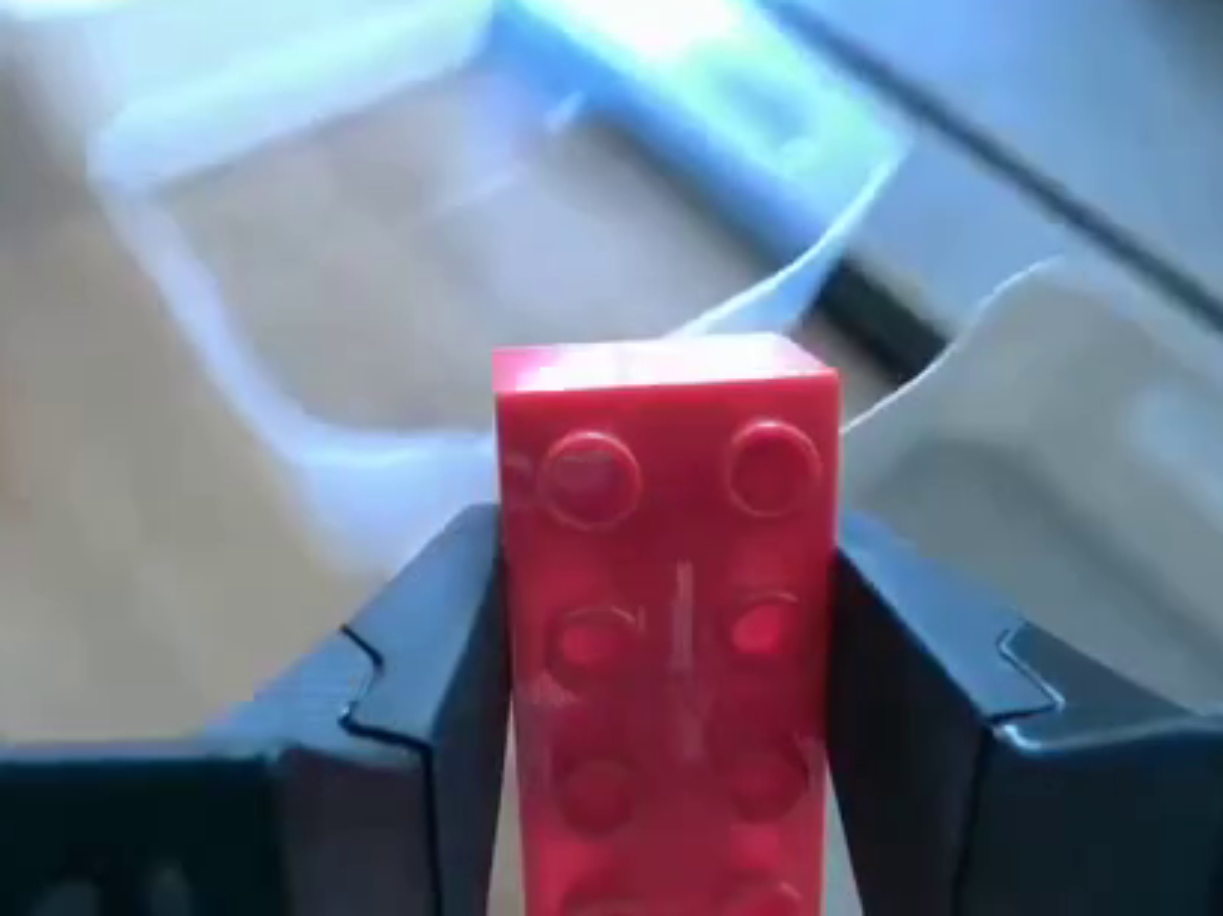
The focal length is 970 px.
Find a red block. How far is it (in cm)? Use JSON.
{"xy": [669, 437], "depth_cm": 8.6}
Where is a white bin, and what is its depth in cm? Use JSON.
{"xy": [1093, 463], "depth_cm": 27.3}
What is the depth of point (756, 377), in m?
0.086
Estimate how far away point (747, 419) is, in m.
0.086
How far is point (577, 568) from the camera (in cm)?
8.7
